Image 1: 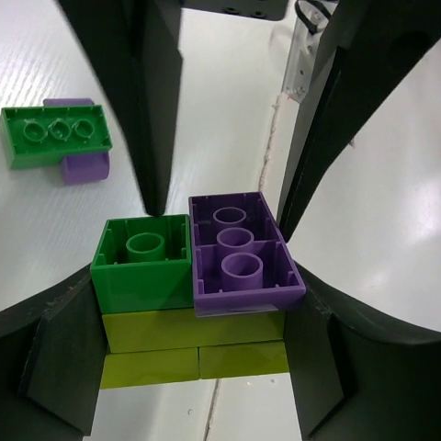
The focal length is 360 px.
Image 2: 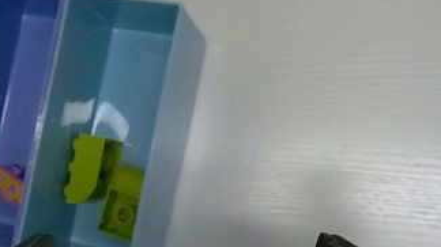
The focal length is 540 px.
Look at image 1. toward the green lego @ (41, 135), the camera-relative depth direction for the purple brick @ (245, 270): farther
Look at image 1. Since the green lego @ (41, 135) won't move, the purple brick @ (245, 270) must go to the left in the image to meet it.
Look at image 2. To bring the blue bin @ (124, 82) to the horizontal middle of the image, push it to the right.
